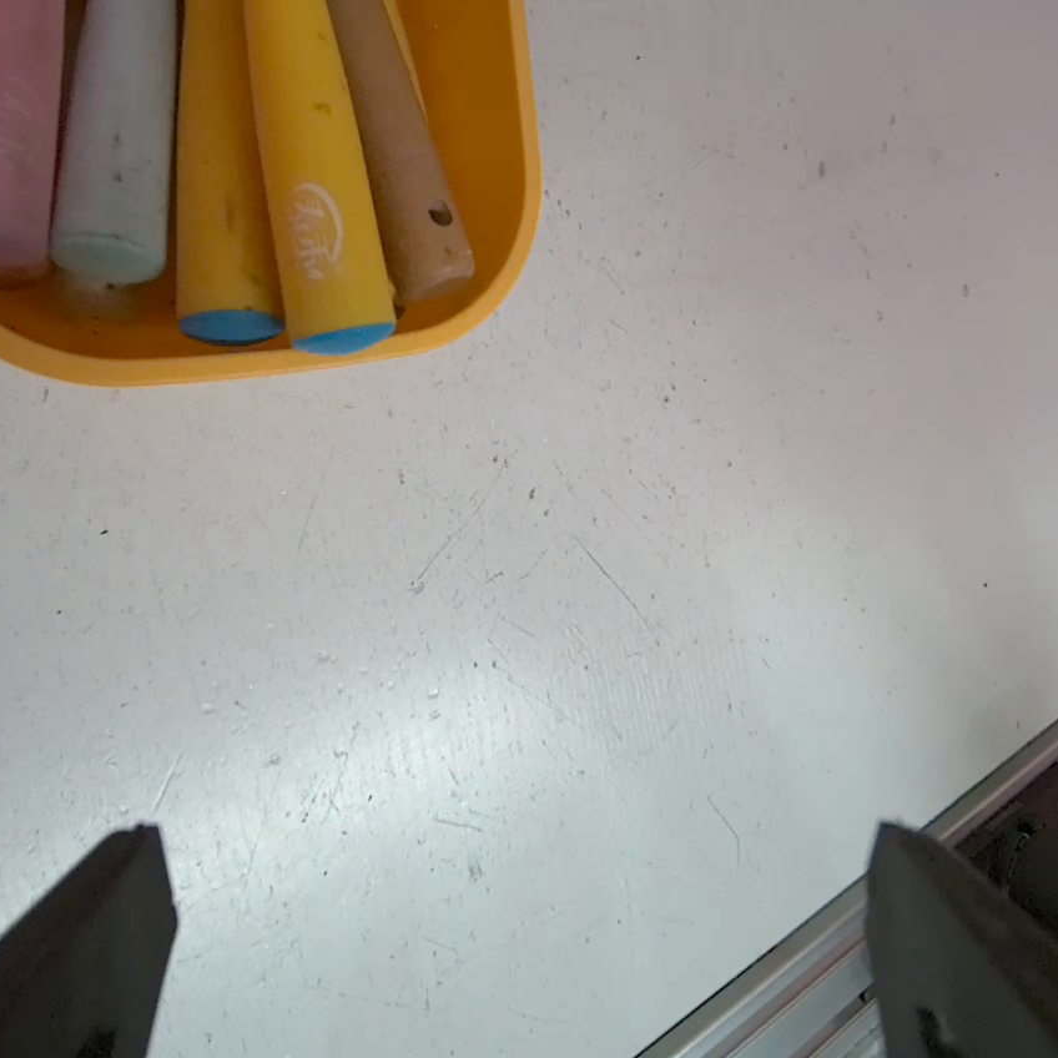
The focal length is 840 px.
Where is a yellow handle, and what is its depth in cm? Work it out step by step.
Position in the image: (321, 203)
Edge pixels: (256, 118), (351, 103)
Span in the image = √((351 − 256)² + (118 − 103)²) = 96 px
Actual span ≈ 2.3 cm
Distance = focal length × actual span / span in the image = 840 × 2.3 / 96 = 20.1 cm
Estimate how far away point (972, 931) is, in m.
0.076
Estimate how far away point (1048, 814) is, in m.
0.478
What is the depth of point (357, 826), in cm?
28.1
